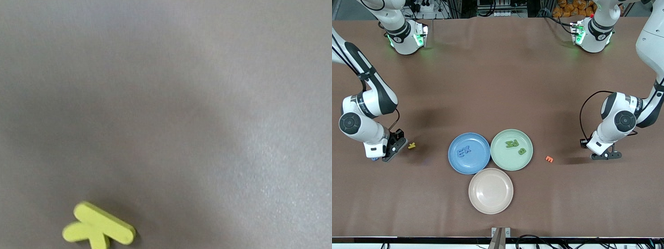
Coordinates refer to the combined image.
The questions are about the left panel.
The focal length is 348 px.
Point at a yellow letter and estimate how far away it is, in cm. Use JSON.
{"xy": [98, 227], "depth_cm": 17.7}
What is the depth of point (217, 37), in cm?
16.9
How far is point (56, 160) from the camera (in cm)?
18.1
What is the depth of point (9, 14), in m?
0.172
